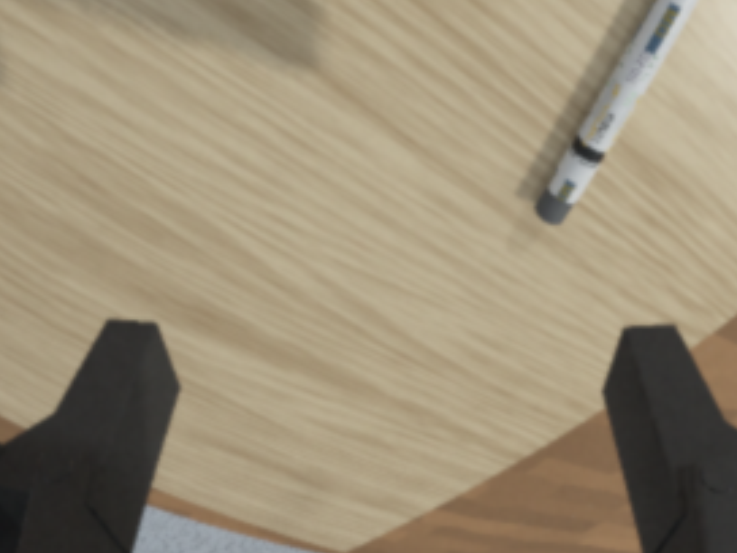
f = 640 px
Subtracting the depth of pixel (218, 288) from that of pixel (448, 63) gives -5 cm.
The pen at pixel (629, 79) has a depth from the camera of 13 cm.
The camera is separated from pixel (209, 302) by 20 cm.
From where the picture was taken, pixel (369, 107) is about 15 cm away.
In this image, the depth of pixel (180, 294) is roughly 20 cm.
